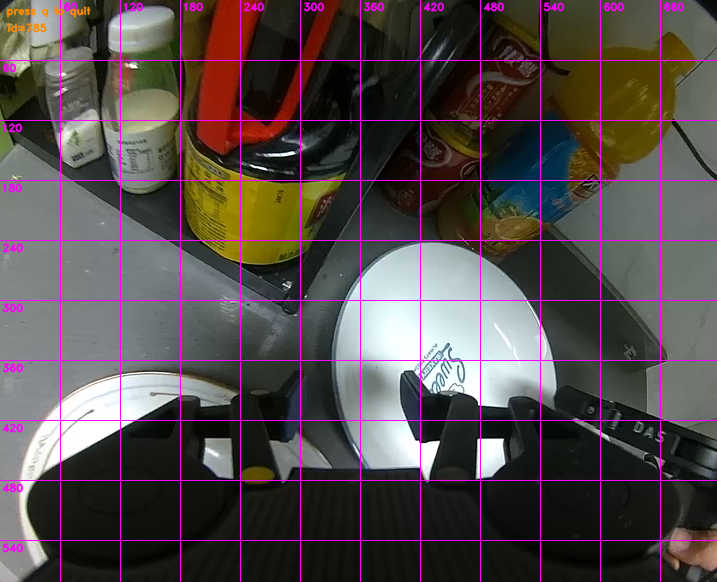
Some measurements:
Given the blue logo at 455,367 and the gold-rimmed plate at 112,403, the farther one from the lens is the blue logo.
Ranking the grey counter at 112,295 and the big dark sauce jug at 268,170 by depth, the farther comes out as the grey counter.
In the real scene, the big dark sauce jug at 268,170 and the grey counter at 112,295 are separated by 14 centimeters, point to point.
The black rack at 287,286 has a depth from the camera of 20 centimeters.
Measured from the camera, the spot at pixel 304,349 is 22 centimeters away.
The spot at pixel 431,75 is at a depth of 8 centimeters.
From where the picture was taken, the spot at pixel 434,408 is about 11 centimeters away.
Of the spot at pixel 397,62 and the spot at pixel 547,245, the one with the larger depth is the spot at pixel 547,245.
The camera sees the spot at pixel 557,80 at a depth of 17 centimeters.
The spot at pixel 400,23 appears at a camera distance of 9 centimeters.
